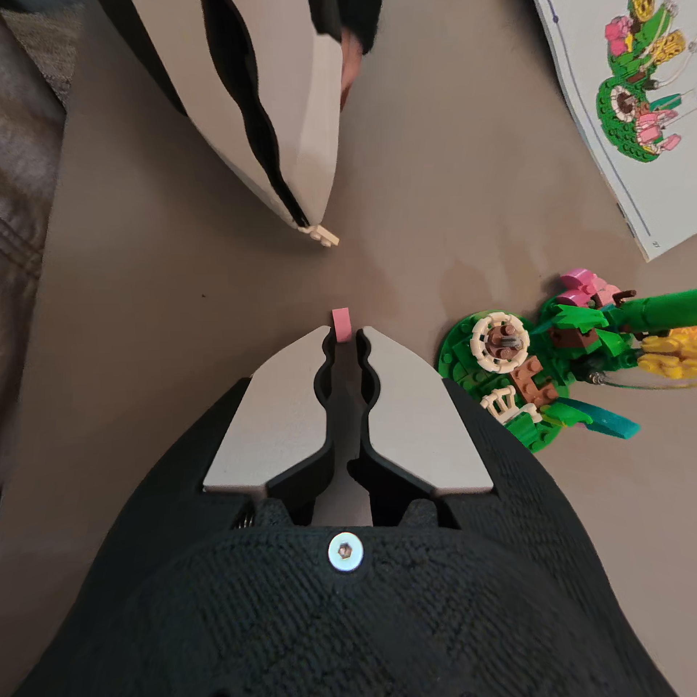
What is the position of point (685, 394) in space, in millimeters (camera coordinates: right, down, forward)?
(193, 26, 167)

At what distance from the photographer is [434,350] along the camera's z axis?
154 millimetres

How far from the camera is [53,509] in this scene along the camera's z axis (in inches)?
5.26

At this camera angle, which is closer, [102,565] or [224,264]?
[102,565]

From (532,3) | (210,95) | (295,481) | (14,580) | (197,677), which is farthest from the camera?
(532,3)

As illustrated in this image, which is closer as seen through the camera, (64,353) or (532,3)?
(64,353)

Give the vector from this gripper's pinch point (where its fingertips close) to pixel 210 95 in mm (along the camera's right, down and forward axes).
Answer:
(-47, -80, -43)

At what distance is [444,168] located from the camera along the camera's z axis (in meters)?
0.16

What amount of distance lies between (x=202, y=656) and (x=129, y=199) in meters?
0.17

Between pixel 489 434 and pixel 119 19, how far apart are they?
17.6 cm

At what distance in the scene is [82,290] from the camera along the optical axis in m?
0.14

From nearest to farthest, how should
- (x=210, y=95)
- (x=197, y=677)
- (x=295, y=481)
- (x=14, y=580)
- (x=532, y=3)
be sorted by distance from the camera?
(x=197, y=677) → (x=295, y=481) → (x=210, y=95) → (x=14, y=580) → (x=532, y=3)

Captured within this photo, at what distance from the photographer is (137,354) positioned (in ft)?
0.46

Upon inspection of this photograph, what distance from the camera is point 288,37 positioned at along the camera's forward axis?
84mm

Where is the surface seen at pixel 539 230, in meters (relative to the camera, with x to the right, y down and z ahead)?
(0.105, -0.065, 0.160)

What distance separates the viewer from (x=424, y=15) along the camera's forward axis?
15.5 cm

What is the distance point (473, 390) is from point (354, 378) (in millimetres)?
60

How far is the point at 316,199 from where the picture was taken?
0.378 ft

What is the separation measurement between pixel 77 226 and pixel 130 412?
3.57 inches

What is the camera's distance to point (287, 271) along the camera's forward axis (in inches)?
5.78

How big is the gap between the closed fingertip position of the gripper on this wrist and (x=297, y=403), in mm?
66

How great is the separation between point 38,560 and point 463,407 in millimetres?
197

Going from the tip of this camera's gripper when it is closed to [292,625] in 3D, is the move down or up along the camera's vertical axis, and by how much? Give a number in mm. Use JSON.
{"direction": "down", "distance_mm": 48}

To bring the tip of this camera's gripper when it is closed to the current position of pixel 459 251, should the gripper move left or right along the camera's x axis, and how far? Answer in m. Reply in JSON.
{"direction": "right", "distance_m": 0.059}

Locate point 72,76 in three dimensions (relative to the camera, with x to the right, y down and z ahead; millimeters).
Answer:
(-130, -129, 138)

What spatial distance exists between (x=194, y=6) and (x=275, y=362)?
0.11m

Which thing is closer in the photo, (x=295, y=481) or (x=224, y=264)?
(x=295, y=481)
